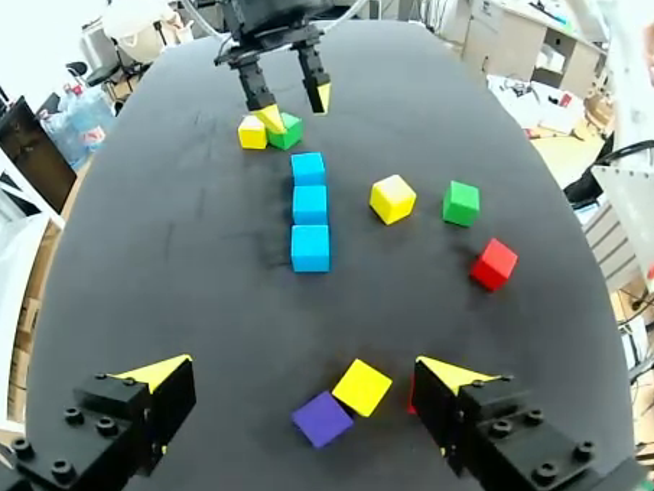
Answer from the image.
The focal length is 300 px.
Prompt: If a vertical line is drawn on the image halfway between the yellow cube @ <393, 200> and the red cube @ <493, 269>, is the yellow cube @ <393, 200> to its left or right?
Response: Left

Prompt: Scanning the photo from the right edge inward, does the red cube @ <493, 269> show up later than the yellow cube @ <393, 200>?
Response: No

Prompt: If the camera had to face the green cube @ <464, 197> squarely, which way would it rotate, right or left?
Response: Right

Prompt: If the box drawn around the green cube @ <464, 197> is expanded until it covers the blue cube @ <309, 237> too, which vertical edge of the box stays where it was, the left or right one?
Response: Right

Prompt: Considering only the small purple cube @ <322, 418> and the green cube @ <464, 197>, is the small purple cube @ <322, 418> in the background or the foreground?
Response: The foreground

